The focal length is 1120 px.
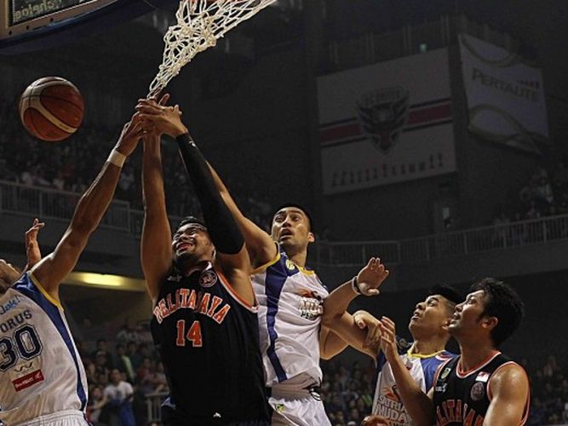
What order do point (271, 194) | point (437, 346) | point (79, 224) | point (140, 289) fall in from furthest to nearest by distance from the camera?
point (271, 194), point (140, 289), point (437, 346), point (79, 224)

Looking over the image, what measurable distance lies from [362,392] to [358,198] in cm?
832

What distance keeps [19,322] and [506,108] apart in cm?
2342

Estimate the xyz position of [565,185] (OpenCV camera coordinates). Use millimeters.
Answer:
(6468, -637, 25761)

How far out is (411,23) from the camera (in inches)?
1096

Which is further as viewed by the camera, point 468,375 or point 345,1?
point 345,1

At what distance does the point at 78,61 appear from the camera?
27040mm

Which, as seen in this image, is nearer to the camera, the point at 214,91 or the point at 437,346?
the point at 437,346

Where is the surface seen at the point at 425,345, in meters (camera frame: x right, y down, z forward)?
(0.82, 0.77, 6.48)

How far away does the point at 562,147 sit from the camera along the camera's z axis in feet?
92.9

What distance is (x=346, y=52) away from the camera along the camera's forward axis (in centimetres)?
2803

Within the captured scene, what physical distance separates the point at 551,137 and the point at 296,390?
23.8 meters

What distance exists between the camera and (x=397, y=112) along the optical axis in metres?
27.0

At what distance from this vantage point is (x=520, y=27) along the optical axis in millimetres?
28537

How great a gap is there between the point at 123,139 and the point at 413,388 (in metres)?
1.87

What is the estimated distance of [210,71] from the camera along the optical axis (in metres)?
28.9

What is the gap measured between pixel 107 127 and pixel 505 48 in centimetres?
1000

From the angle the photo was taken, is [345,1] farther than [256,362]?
Yes

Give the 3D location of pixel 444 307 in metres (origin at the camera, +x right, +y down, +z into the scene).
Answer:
(0.93, 0.55, 6.50)

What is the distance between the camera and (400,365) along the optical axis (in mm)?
5515

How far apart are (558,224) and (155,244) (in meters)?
19.9

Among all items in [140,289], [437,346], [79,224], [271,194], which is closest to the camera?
[79,224]

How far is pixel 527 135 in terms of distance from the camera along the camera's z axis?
27.7 m
